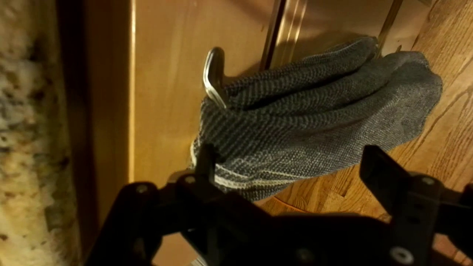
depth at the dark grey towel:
20.2 centimetres
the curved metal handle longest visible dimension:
3.5 centimetres
